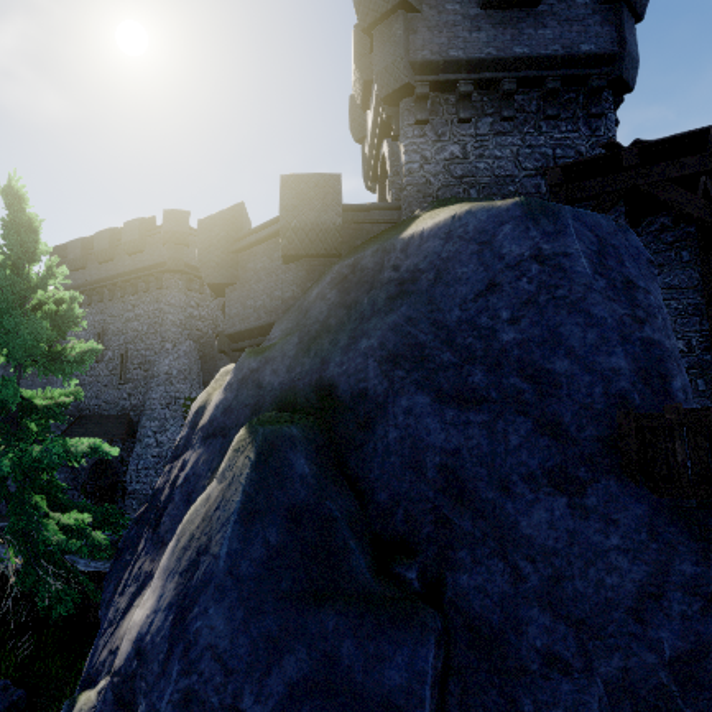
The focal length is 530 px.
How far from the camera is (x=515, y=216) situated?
29.2 ft

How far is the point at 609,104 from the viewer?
42.9 feet

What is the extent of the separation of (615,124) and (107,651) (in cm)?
1532

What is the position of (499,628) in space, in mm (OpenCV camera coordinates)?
(1554, 3037, 6060)

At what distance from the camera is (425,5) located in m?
12.7

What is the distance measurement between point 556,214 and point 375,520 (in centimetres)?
564

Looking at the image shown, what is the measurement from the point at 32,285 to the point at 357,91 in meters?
10.7

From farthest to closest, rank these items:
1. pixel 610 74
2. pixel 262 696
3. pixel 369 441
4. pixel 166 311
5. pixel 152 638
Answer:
pixel 166 311
pixel 610 74
pixel 369 441
pixel 152 638
pixel 262 696

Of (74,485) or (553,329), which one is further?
(74,485)

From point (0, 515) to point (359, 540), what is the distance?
1499 inches

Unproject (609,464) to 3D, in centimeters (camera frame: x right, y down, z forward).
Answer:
(308, 134, 688)

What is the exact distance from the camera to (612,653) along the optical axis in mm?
5904

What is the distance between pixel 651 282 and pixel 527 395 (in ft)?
11.1

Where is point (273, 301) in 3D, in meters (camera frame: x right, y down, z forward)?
(-2.01, -1.29, 12.40)

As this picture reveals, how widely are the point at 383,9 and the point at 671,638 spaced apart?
13229 mm

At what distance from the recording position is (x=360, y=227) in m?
12.0

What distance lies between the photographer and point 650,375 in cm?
760

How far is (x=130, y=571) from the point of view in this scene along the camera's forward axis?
908 cm

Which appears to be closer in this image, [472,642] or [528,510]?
[472,642]

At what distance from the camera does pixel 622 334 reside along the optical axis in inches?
308

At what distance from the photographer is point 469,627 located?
242 inches

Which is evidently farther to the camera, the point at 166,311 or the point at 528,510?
the point at 166,311

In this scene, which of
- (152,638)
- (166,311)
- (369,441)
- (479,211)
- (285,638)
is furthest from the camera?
(166,311)
